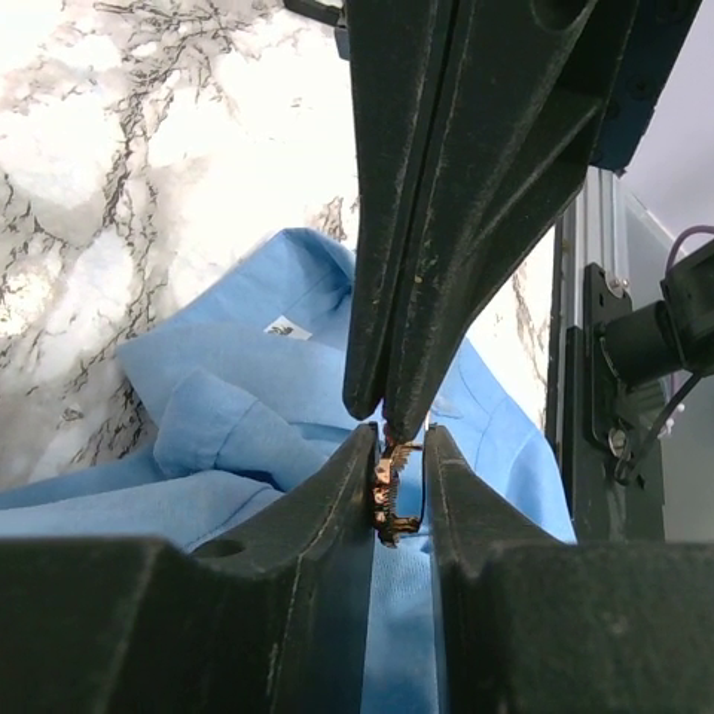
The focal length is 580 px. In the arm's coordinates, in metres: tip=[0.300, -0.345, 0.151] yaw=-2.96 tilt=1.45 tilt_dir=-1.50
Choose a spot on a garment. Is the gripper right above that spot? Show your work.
Garment: at (182, 487)
Going straight down, the gripper lands at: (201, 534)
Gap right in the image ≈ -0.040 m
Gap up in the image ≈ -0.012 m (as if seen from straight overhead; perspective puts the point's pixel above the landing spot)
Image right, in the arm's axes = (cos(yaw), sin(yaw)) = (cos(-2.96), sin(-2.96)) = (-0.984, -0.181)
Image up, in the arm's axes = (-sin(yaw), cos(yaw)) = (0.181, -0.984)
Move = gap right × image right + gap up × image up = -0.040 × (-0.984, -0.181) + (-0.012) × (0.181, -0.984) = (0.037, 0.019) m
New position = tip + move = (0.300, -0.345) + (0.037, 0.019) = (0.337, -0.326) m
Length of the move = √(0.037² + 0.019²) = 0.042 m
Lined up (within 0.02 m)? 0.042 ≥ 0.02, so no
